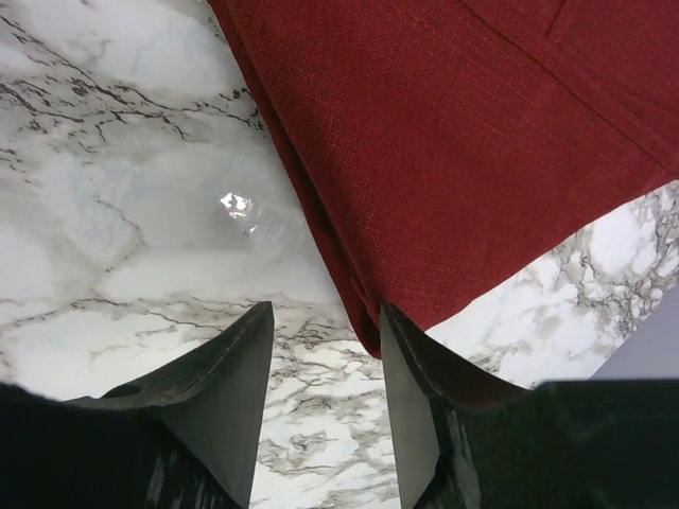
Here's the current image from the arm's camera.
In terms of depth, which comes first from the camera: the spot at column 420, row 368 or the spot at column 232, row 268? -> Closer: the spot at column 420, row 368
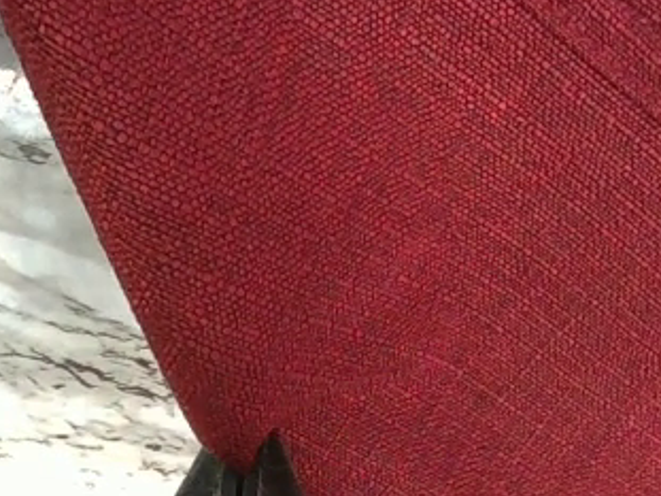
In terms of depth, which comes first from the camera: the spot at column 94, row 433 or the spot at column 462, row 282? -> Closer: the spot at column 462, row 282
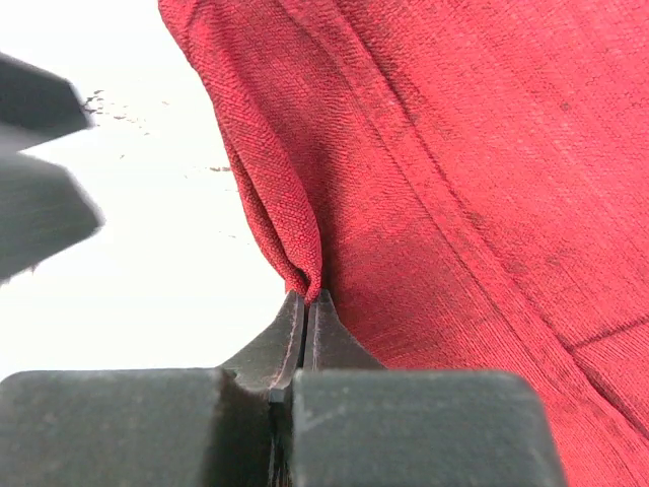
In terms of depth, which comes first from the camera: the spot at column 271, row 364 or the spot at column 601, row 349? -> Closer: the spot at column 271, row 364
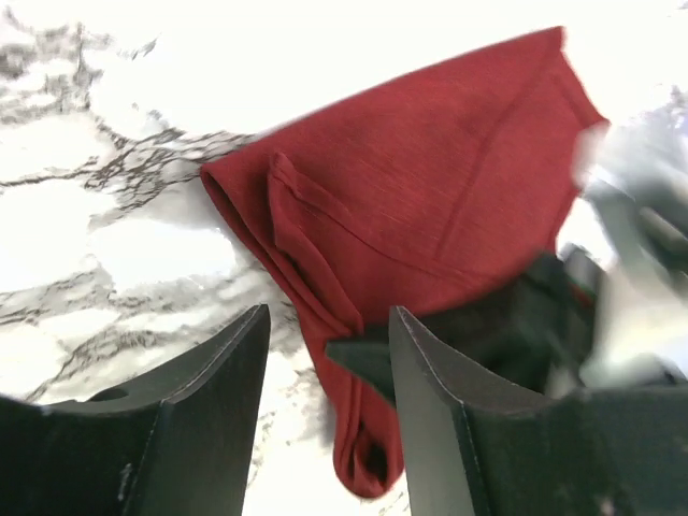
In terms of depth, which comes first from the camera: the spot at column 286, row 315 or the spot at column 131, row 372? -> Closer: the spot at column 131, row 372
